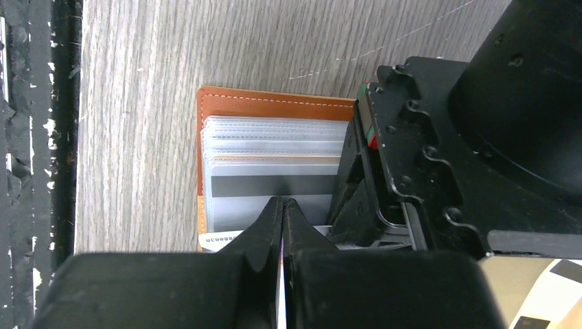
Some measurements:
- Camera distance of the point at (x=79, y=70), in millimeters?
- 135 millimeters.
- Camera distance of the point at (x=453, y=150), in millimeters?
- 87 millimeters.
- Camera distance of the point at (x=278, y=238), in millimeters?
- 94 millimeters.
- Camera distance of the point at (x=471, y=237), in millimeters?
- 73 millimeters.
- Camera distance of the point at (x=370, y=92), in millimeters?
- 107 millimeters.
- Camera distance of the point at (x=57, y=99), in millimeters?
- 136 millimeters.
